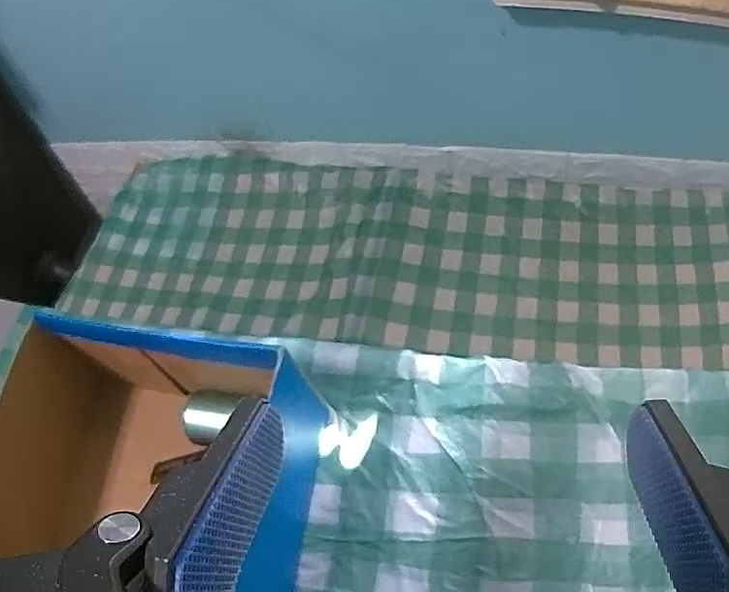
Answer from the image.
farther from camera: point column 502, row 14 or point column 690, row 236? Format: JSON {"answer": "point column 690, row 236"}
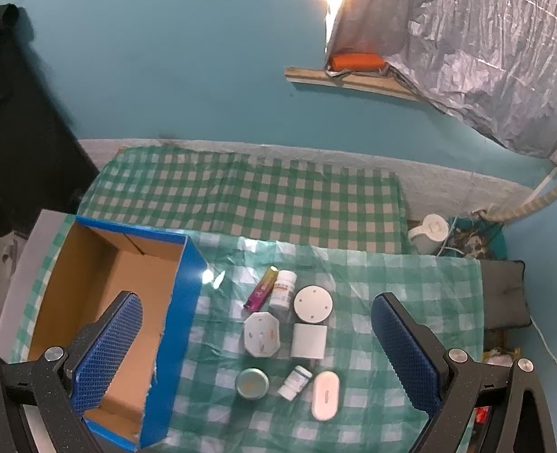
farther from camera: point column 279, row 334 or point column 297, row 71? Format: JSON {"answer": "point column 297, row 71"}
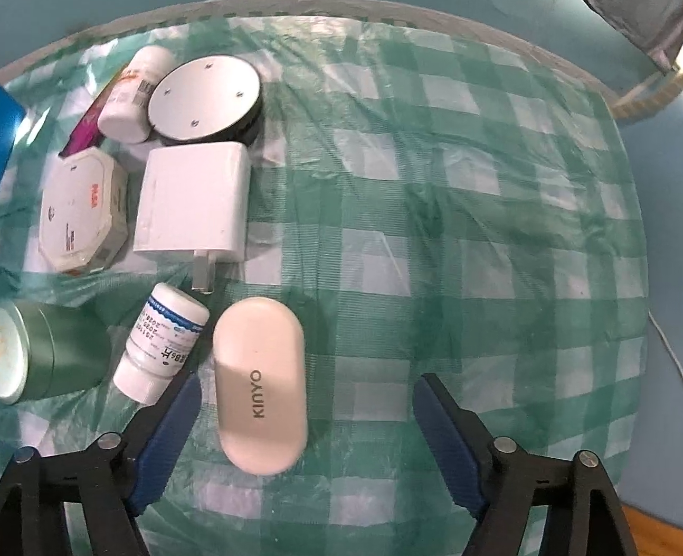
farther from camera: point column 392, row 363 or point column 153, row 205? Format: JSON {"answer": "point column 392, row 363"}
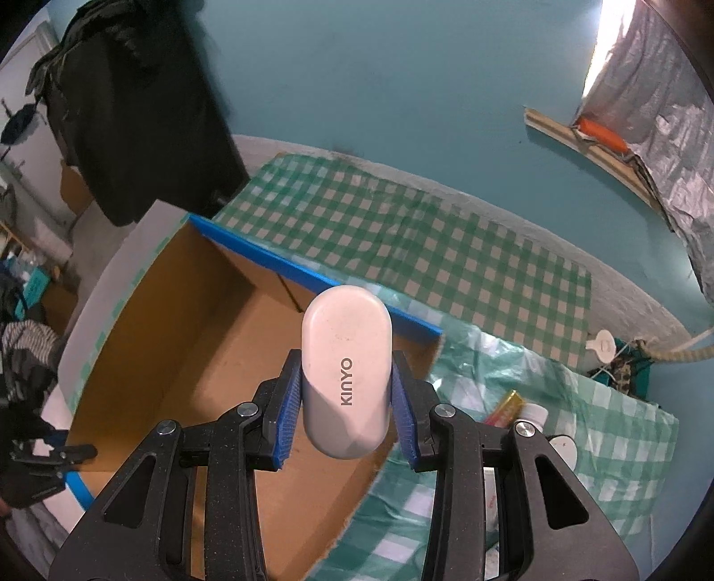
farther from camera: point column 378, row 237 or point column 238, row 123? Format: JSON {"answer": "point column 238, row 123"}
